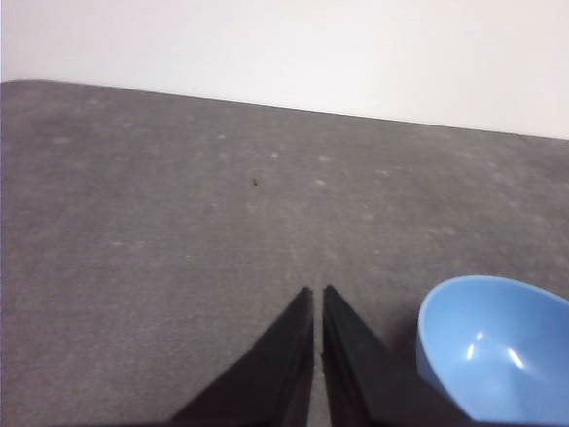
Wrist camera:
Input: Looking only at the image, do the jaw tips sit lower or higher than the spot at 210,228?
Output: In the image, the jaw tips appear lower than the spot at 210,228.
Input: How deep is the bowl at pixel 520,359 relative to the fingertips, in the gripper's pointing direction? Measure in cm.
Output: The bowl at pixel 520,359: 14.5 cm.
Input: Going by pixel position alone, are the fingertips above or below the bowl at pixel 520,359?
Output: The fingertips appear above the bowl at pixel 520,359 in the image.
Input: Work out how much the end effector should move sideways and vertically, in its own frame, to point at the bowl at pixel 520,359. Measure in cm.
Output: Go 14.0 cm right and 14.6 cm down.
